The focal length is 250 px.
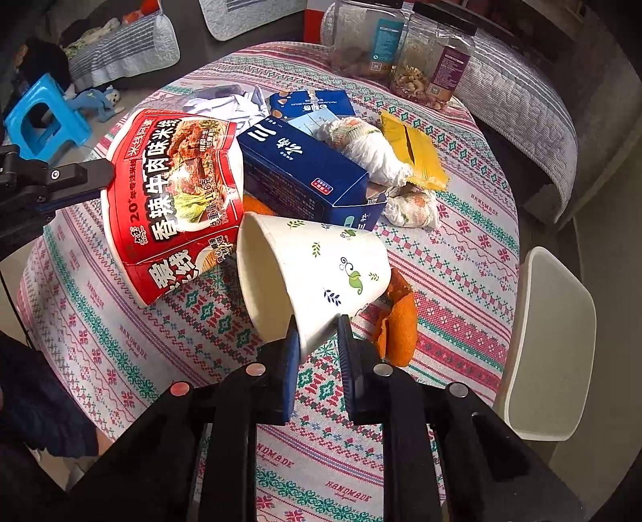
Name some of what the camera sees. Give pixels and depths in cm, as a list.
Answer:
- yellow sachet (413,152): 19.8 cm
- white paper cup (317,277): 11.5 cm
- dark blue carton (301,168): 16.1 cm
- noodle bowl (172,200): 12.2 cm

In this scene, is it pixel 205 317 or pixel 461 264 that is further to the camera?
pixel 461 264

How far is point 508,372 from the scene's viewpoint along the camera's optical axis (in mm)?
165

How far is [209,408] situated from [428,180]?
0.687 feet

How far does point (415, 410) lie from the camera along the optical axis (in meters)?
0.06

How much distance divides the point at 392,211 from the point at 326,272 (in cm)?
11.0

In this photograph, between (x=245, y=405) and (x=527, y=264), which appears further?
(x=527, y=264)

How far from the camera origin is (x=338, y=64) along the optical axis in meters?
0.29

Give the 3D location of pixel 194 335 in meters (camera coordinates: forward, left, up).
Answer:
(0.167, 0.098, -0.057)

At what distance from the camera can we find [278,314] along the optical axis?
14.8 cm

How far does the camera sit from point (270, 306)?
0.15 m

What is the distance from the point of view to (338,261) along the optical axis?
0.13m

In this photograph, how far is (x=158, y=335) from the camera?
0.16 meters

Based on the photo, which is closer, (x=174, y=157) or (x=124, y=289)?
(x=174, y=157)

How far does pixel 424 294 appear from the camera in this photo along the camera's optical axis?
19.1 centimetres

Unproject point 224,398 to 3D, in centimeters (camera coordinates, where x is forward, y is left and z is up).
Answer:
(6.2, 2.9, -4.1)

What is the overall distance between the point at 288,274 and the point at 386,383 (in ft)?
0.20

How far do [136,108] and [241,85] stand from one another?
205mm
